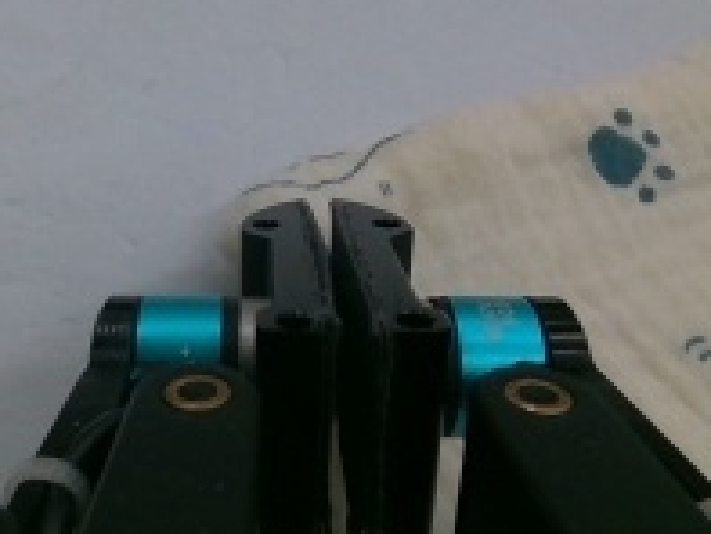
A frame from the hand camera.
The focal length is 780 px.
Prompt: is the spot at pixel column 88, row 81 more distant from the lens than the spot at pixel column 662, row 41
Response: nope

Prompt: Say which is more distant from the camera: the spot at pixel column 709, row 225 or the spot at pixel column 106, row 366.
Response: the spot at pixel column 709, row 225

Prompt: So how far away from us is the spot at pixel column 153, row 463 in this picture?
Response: 6.0 cm

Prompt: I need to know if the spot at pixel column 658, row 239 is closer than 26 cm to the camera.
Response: yep

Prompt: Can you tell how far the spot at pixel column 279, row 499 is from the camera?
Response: 7.9 cm

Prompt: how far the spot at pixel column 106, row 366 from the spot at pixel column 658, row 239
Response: 10.0 cm

